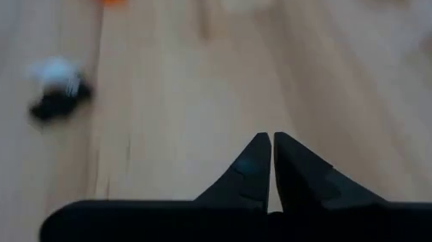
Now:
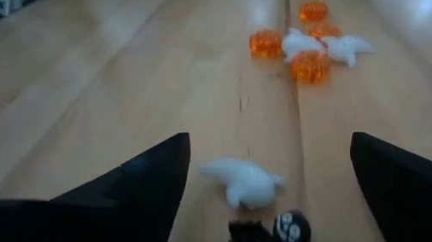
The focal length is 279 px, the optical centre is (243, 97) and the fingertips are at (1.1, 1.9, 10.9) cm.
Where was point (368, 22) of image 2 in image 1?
out of view
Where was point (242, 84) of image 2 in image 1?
[61, 11]
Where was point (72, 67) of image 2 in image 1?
out of view
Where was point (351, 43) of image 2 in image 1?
out of view
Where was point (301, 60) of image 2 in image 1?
out of view
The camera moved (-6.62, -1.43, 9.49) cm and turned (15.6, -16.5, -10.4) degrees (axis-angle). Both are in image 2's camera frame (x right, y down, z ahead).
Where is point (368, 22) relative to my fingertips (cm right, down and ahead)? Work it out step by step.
In image 1: out of view, so can't triangulate
Depth: about 21.5 cm
Right of the camera = (x - centre x) * depth / focal length = (368 - 243) * 21.5 / 279 = 9.6 cm
Down from the camera = (y - centre y) * depth / focal length = (22 - 97) * 21.5 / 279 = -5.8 cm
Offset = (right, down, depth) - fingertips = (9.6, -5.8, 21.5) - (1.1, 1.9, 10.9) = (8.5, -7.7, 10.6) cm
Between the fingers? no
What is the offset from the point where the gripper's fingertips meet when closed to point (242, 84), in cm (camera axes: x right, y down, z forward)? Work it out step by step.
In image 1: (61, 11)
Lens distortion: small
Without the rotation = (61, 11) rotated by (-15.6, 16.5, 10.4) degrees = (174, 75)
Shift in x = 174 - 242 = -68 px
Pixels from centre = 174 - 243 = -69 px
Depth = (focal length * move right - pixels from centre * move ahead) / shift = (279 * (-6.62) - (-69) * 9.49) / (-68) = (-1846.98 - (-654.81)) / (-68) = -1192.17 / (-68) = 17.5 cm
Right of the camera = (x - centre x) * depth / focal length = (242 - 243) * 17.5 / 279 = -0.1 cm
Down from the camera = (y - centre y) * depth / focal length = (84 - 97) * 17.5 / 279 = -0.8 cm
Offset = (right, down, depth) - fingertips = (-0.1, -0.8, 17.5) - (1.1, 1.9, 10.9) = (-1.2, -2.7, 6.6) cm
Between the fingers? no
